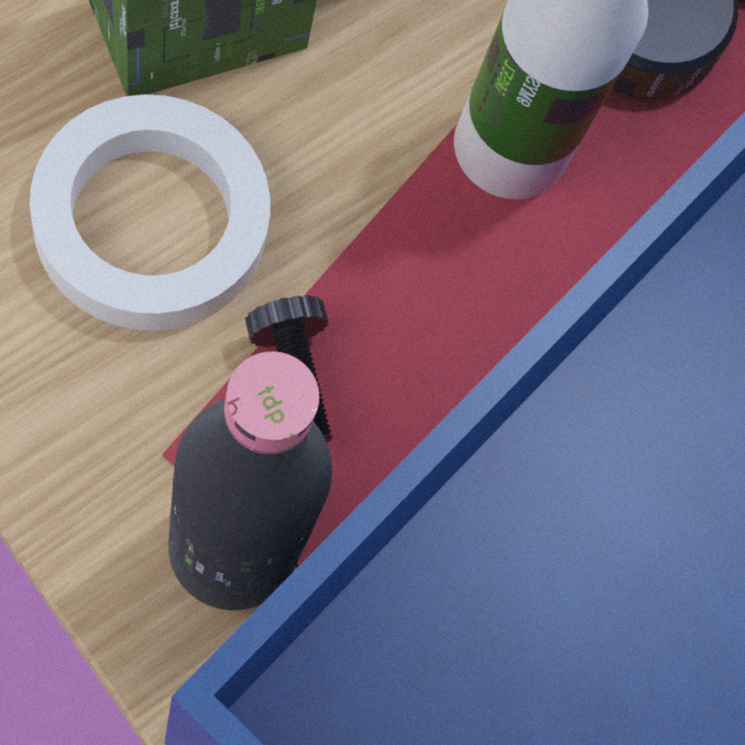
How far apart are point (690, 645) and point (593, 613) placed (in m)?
0.048

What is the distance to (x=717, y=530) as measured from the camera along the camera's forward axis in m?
0.766

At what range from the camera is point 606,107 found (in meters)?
0.835

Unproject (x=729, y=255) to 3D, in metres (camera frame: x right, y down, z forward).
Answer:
(0.182, -0.060, 0.814)

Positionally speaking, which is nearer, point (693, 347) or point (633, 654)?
point (633, 654)

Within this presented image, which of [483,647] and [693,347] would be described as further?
[693,347]

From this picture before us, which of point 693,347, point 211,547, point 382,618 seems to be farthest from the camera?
point 693,347

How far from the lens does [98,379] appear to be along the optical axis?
753 mm

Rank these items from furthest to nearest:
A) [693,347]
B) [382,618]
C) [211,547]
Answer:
[693,347]
[382,618]
[211,547]

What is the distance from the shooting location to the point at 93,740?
4.437 ft

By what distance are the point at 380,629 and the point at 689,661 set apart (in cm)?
14.6

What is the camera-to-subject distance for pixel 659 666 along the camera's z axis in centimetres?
74.1

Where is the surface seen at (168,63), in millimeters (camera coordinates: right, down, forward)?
(-100, -151, 781)

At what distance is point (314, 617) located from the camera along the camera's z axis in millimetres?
710

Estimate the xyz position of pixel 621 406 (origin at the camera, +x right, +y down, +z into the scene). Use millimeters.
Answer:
(122, 17, 780)

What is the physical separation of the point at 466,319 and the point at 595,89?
138 millimetres

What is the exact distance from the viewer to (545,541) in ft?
2.470

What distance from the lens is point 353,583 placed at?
73.4 cm

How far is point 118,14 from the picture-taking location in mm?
745

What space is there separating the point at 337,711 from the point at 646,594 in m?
0.157

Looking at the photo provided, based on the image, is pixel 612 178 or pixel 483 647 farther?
pixel 612 178

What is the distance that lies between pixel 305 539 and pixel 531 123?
9.04 inches

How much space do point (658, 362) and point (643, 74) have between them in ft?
0.489
